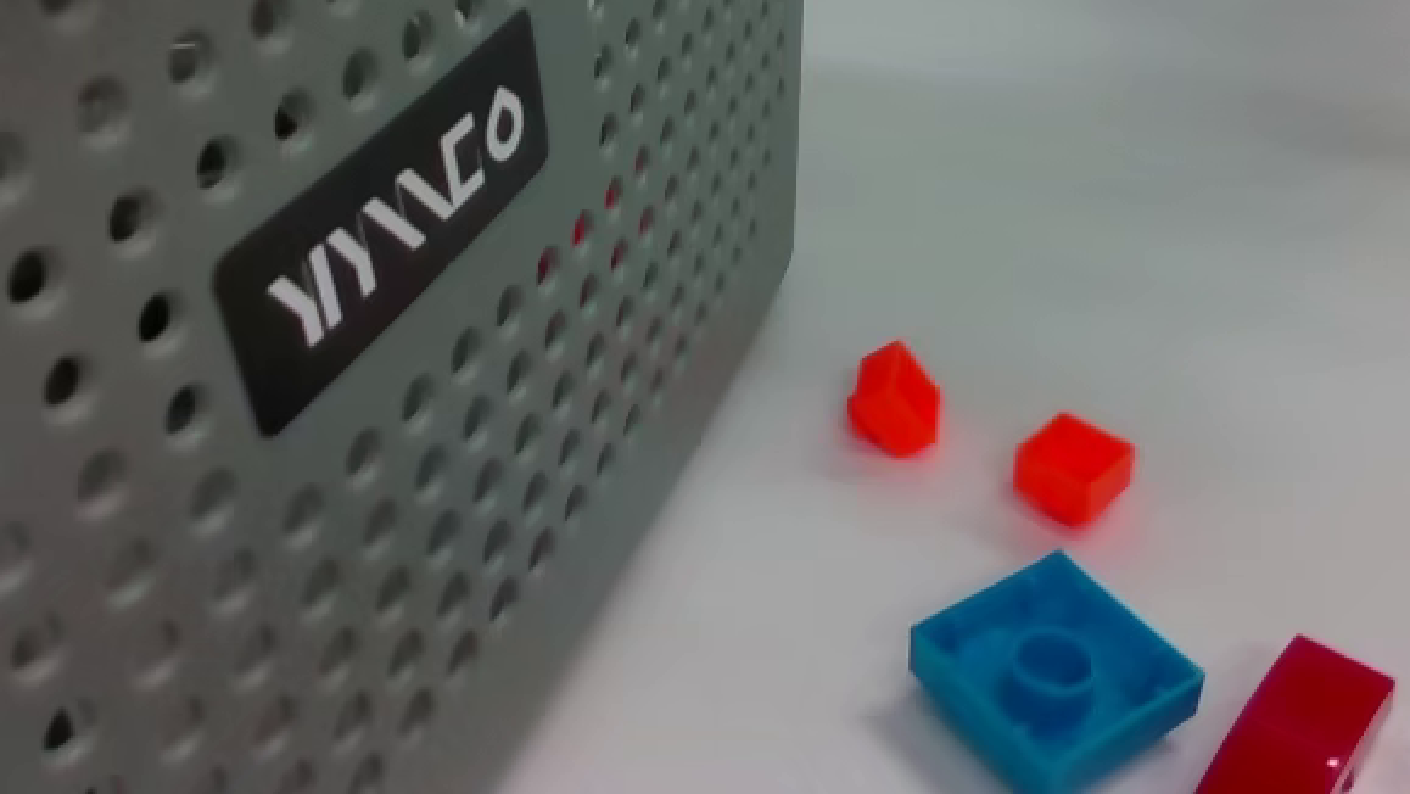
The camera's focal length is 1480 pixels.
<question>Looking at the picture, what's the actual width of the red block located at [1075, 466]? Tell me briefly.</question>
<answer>Just about 1.8 centimetres.</answer>
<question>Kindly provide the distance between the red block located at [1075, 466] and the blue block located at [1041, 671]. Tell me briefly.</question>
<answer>approx 4.5 centimetres</answer>
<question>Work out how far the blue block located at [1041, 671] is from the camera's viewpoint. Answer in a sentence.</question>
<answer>I'd say 23.0 centimetres.</answer>
